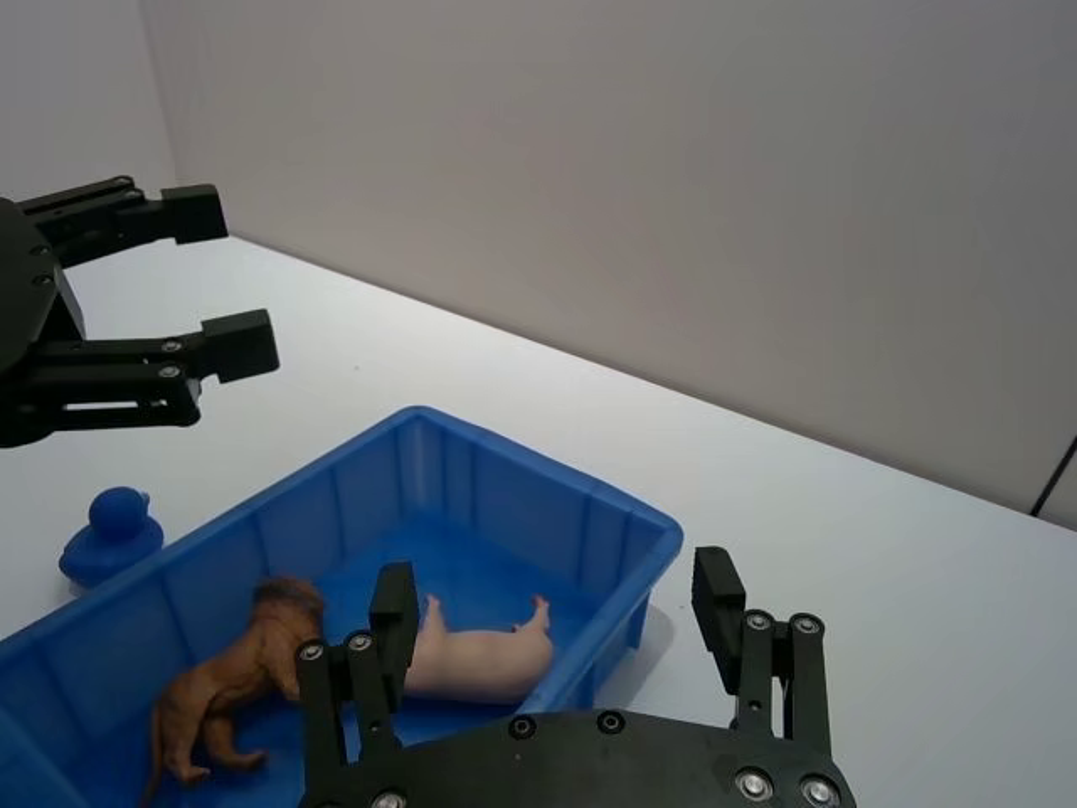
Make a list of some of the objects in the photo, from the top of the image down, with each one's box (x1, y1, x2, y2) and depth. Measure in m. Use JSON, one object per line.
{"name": "blue plastic bin", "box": [0, 407, 682, 808], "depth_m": 0.390}
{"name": "blue rubber duck", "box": [59, 486, 163, 589], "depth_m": 0.350}
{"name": "brown lion toy", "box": [141, 577, 325, 808], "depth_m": 0.303}
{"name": "pink pig toy", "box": [406, 596, 554, 704], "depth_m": 0.303}

